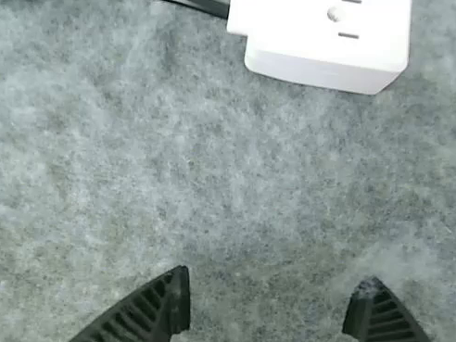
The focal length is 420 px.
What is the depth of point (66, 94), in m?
0.14
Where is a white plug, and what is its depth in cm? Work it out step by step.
Position in the image: (343, 41)
Edges: (247, 42), (409, 42)
Apparent span = 409 - 247 = 162 px
Physical span ≈ 4.8 cm
Depth = focal length * physical span / apparent span = 420 * 4.8 / 162 = 12.4 cm
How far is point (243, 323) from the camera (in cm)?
13.6
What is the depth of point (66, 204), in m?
0.14
